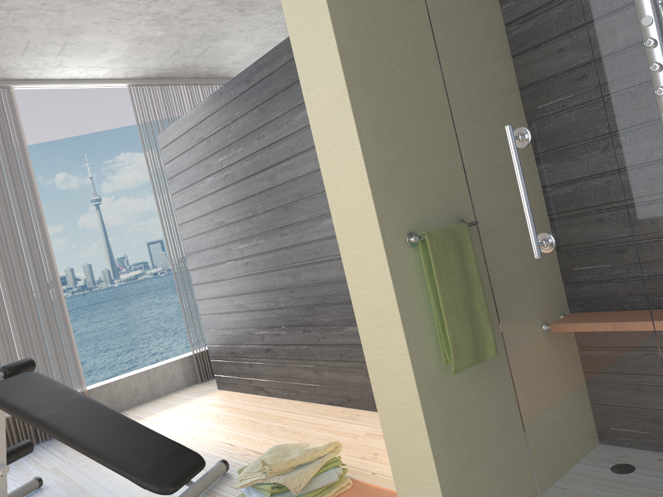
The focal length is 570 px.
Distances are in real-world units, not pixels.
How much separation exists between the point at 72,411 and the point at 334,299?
147 cm

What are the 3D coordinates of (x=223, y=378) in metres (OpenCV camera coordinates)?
(-0.87, 1.05, 4.61)

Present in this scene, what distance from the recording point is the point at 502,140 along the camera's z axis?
1318mm

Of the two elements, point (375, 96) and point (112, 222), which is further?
point (112, 222)

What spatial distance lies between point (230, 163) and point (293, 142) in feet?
2.42

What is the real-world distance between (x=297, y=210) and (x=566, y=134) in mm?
2318

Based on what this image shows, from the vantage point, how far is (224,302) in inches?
171

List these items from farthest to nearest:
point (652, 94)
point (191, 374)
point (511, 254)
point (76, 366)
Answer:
point (191, 374) → point (76, 366) → point (511, 254) → point (652, 94)

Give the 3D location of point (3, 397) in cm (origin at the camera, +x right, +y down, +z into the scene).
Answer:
(-158, 72, 277)

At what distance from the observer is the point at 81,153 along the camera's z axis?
32360mm

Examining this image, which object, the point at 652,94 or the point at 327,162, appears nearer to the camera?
the point at 652,94

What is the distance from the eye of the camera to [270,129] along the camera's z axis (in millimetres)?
3464

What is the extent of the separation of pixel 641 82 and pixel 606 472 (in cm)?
84

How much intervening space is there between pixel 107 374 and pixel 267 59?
32587mm

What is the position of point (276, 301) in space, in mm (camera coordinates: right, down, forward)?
(-360, 347, 3781)

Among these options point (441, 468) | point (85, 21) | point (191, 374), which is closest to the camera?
point (441, 468)

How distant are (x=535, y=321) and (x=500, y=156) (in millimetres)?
394

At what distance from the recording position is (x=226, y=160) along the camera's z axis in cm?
392

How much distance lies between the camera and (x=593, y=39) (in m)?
1.12

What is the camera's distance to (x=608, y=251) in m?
1.18

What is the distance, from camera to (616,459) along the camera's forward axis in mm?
1257

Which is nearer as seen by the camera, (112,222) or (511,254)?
(511,254)

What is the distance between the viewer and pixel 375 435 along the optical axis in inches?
112
